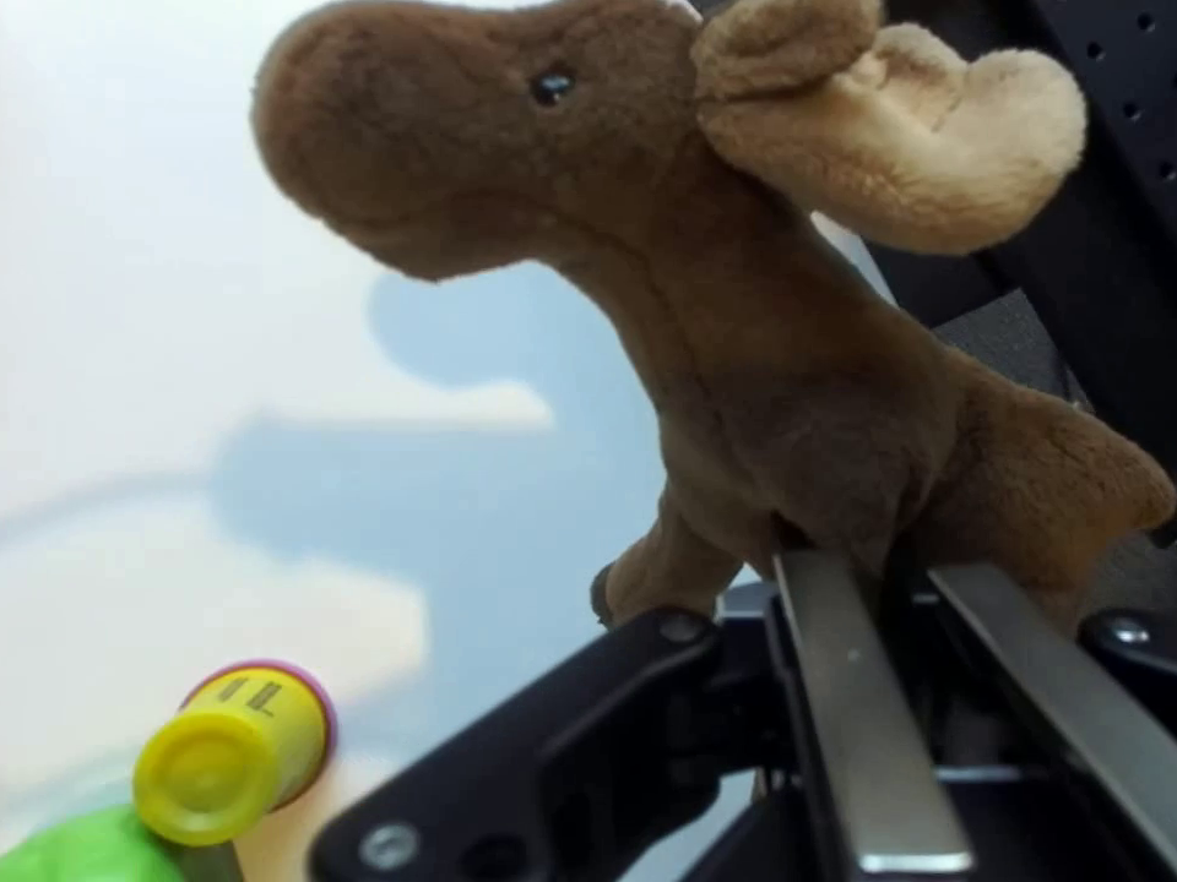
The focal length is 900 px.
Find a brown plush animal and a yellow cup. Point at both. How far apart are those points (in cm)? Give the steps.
Brown plush animal: pixel (611, 139), depth ~ 11.3 cm
Yellow cup: pixel (236, 757), depth ~ 25.3 cm
Gap in the image plane ~ 17.1 cm
Depth gap = 25.3 - 11.3 = 14.0 cm
Total distance = sqrt(gap in the image plane**2 + depth gap**2) = sqrt(17.1**2 + 14.0**2) = 22.1 cm
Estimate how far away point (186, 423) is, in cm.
31.0
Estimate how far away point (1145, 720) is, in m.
0.093
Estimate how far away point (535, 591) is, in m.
0.326
